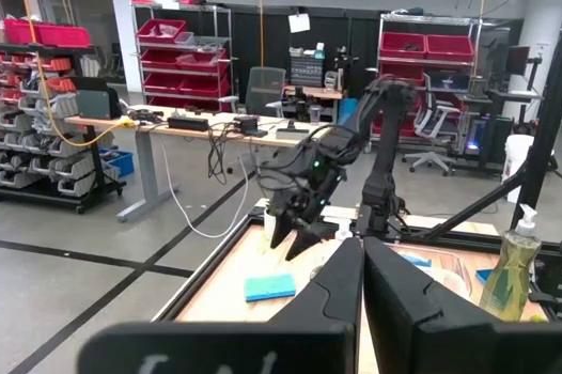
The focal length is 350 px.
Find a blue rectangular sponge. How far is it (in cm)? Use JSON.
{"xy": [276, 286], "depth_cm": 73.1}
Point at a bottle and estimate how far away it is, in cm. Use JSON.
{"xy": [505, 290], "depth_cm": 62.8}
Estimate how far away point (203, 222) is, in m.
2.711
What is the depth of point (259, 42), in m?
4.870
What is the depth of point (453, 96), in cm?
417.9
